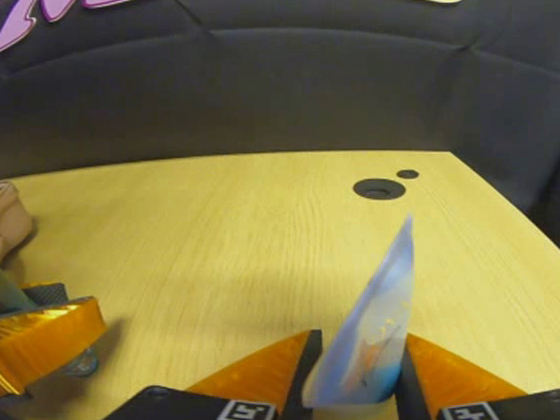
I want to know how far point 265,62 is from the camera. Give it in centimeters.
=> The depth is 36.6 cm.
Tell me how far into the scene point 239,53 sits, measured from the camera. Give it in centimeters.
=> 35.6 cm from the camera.
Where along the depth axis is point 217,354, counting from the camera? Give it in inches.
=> Maybe 6.9 in.
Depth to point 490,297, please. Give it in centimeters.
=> About 18.3 cm.
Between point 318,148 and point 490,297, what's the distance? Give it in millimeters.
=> roughly 339 mm
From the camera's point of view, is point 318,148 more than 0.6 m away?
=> No
